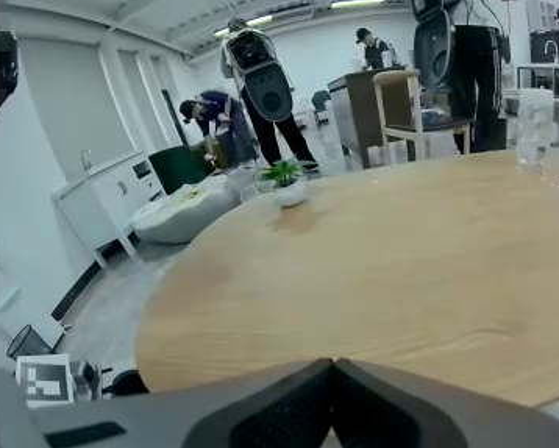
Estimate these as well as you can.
**Out of the point at (406, 32) and the table @ (466, 258), which is closer in?**
table @ (466, 258)

**For my depth test, please say which of the point at (119, 250) and the point at (439, 122) is the farther object.**
point at (119, 250)

**How far are the table @ (466, 258) and the point at (439, 122) from each other, in cm? No need to be exact.**
108

**Camera distance of the point at (481, 305), in cm? No need to be exact.**
15

